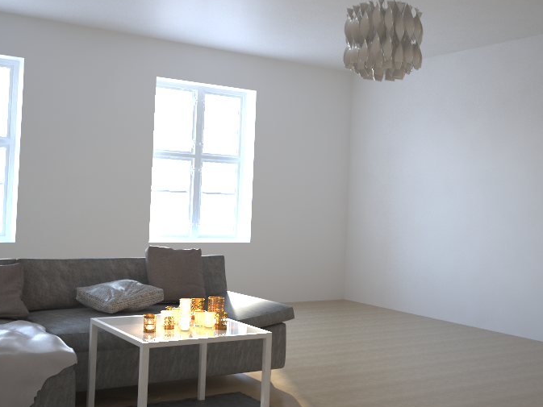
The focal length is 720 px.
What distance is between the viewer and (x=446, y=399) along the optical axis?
432 cm

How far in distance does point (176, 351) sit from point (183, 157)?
391cm

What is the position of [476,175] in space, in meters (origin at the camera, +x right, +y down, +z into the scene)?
(2.04, -0.28, 7.05)

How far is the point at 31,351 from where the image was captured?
332cm

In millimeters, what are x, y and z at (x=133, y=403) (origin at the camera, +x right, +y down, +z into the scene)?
(-764, 1109, 4035)

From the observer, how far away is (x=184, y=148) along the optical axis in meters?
7.86

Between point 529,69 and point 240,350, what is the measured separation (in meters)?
3.98

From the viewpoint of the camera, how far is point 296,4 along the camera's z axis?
19.2 feet

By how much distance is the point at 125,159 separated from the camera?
7242 mm

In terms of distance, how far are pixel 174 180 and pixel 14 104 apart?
1818 millimetres

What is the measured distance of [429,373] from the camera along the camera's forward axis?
4.98 metres

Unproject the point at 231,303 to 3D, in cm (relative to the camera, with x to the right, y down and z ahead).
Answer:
(-27, 67, 480)

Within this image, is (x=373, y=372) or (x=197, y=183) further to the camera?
(x=197, y=183)

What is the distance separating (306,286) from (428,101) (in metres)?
2.58

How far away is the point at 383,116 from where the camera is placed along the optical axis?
8.26 meters

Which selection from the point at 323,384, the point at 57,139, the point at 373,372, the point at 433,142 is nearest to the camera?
the point at 323,384

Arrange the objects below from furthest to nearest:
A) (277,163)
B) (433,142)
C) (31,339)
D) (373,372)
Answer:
(277,163) > (433,142) > (373,372) > (31,339)

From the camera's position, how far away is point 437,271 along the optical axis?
7.46m

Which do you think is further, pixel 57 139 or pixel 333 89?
pixel 333 89

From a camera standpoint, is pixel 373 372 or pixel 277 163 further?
pixel 277 163

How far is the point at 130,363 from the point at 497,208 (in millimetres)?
4148

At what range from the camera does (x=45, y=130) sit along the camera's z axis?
22.4 ft

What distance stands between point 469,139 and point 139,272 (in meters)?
3.81
